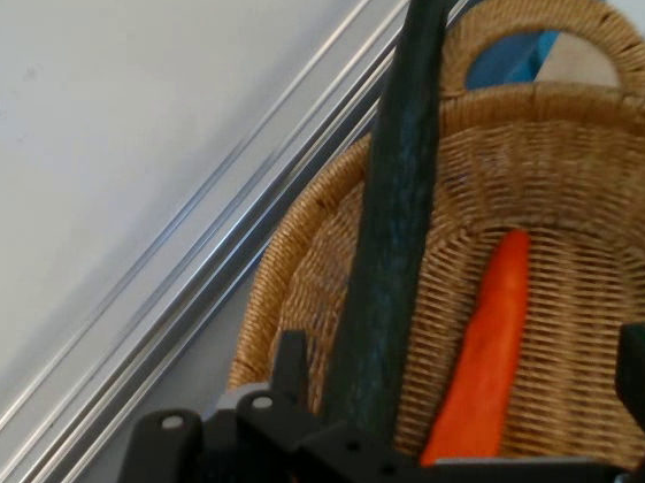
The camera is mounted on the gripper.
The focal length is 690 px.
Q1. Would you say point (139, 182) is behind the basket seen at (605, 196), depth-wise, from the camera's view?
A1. Yes

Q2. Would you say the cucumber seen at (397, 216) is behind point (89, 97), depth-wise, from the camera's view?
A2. No

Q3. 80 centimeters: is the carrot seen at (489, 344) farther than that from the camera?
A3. No

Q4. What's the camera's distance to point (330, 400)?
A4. It's roughly 33.1 centimeters from the lens.

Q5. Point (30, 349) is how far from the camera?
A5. Approximately 49.8 centimeters.

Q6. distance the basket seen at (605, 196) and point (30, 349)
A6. Somewhere around 39.1 centimeters.

